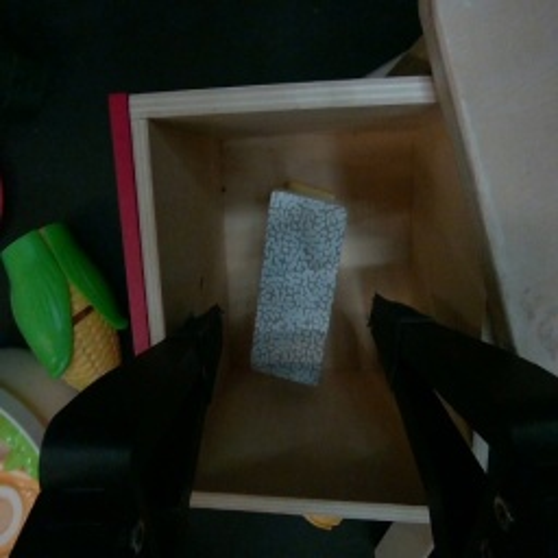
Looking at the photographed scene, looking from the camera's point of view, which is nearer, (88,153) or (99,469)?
(99,469)

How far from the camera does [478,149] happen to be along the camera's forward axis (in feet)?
0.307

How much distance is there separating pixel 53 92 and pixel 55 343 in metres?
0.112

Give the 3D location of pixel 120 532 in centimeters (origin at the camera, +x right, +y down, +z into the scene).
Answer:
(-3.1, 3.7, 6.6)

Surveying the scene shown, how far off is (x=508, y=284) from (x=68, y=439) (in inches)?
4.51

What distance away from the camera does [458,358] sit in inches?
3.57

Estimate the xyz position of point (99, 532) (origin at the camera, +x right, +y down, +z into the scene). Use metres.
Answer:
(-0.034, 0.037, 0.065)

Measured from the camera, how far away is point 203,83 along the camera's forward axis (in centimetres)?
19.7

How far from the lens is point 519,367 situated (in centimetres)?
8.4

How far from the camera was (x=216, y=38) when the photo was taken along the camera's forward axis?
0.636ft

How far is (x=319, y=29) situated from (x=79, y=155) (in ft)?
0.498

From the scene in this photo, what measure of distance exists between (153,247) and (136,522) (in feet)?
0.226

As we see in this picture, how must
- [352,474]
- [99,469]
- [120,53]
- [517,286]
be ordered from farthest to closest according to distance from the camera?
[120,53], [352,474], [517,286], [99,469]

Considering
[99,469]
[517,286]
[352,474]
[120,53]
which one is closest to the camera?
[99,469]

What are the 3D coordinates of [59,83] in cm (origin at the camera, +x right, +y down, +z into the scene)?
(-12.9, -8.7, 20.0)

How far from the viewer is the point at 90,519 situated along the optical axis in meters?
0.067

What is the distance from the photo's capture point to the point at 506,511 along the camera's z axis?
73mm

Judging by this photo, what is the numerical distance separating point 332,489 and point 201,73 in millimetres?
175

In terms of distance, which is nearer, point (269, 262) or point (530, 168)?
point (530, 168)

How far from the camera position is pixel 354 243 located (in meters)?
0.202

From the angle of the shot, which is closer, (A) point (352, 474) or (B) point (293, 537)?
(A) point (352, 474)

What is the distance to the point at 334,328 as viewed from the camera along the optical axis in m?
0.208

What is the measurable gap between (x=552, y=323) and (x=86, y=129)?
233mm
